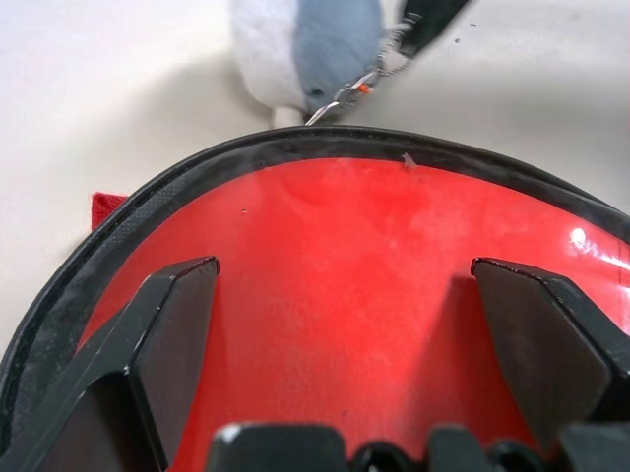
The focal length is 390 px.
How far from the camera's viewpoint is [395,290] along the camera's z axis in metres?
0.107

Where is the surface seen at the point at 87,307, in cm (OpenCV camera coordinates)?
(-5.8, 1.8, 9.8)

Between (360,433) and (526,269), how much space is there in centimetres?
5.3

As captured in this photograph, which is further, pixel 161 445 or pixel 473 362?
pixel 473 362

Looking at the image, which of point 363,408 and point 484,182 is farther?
point 484,182

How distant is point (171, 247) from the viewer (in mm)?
109

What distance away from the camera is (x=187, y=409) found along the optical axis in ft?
0.266

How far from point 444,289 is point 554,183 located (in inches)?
2.47

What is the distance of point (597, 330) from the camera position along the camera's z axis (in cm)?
6.5

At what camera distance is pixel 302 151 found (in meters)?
0.136

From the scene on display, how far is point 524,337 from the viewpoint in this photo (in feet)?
0.274

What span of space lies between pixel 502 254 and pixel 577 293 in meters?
0.042

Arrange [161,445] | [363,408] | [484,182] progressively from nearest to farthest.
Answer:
[161,445]
[363,408]
[484,182]

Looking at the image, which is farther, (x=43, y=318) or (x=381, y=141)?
(x=381, y=141)

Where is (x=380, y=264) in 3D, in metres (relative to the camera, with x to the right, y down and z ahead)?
(0.019, 0.008, 0.113)

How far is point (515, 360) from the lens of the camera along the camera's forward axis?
87mm

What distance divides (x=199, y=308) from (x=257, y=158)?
0.198 ft

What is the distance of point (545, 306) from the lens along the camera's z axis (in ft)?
0.244

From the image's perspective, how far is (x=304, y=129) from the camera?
141 millimetres

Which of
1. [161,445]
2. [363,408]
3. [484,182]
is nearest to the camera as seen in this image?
[161,445]

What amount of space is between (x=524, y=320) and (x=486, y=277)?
2.1 centimetres

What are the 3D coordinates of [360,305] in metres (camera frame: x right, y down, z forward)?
(0.012, 0.018, 0.104)

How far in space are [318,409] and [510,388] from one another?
44mm
